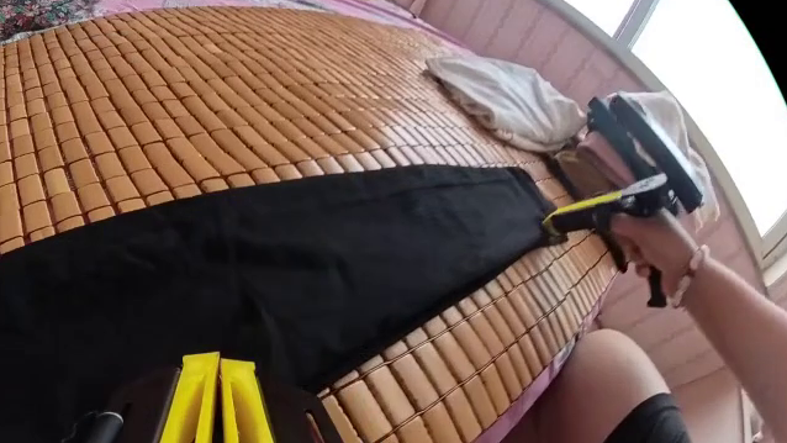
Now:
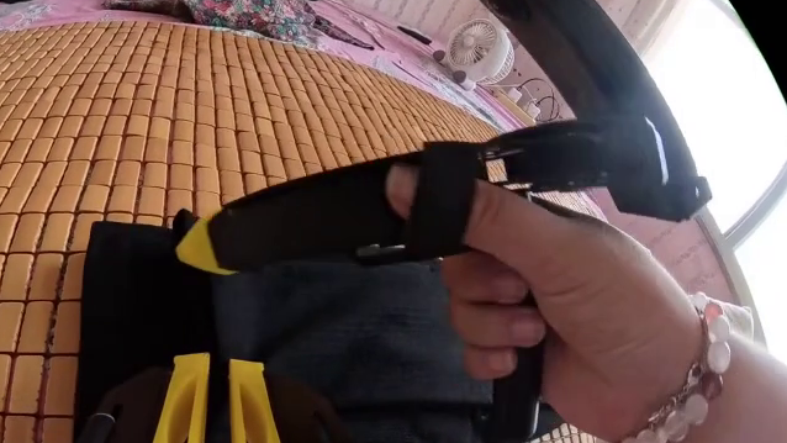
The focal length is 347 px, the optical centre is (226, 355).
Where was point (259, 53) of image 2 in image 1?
[27, 51]
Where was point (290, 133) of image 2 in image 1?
[46, 119]
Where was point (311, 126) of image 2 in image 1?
[72, 99]
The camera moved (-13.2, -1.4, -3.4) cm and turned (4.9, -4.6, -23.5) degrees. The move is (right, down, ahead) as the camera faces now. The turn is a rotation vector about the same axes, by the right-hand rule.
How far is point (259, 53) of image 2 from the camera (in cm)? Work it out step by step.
In image 1: (27, 51)
Lens distortion: too large to triangulate
Estimated depth ≈ 46.4 cm
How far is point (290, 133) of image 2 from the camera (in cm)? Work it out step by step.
In image 1: (46, 119)
Lens distortion: too large to triangulate
Estimated depth ≈ 35.6 cm
